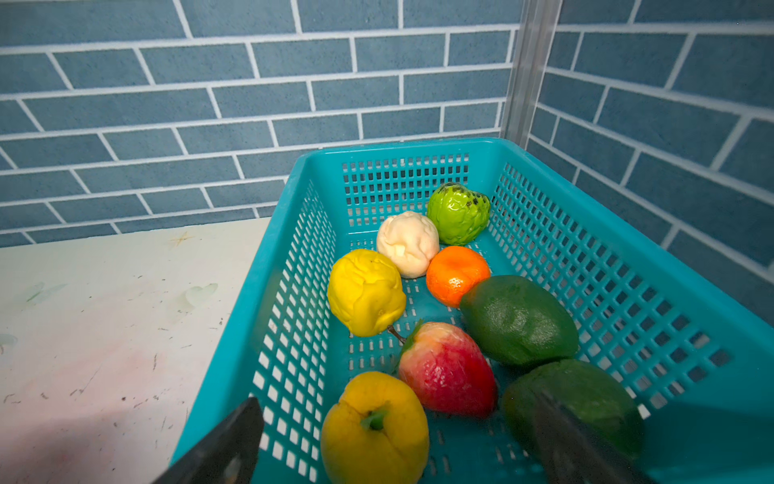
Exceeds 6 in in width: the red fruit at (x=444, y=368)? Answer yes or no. no
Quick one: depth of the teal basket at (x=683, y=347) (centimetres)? 15.4 cm
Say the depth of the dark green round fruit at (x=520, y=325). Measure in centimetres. 19.8 cm
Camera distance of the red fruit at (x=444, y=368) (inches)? 7.2 in
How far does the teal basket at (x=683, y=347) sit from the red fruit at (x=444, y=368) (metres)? 0.135 m
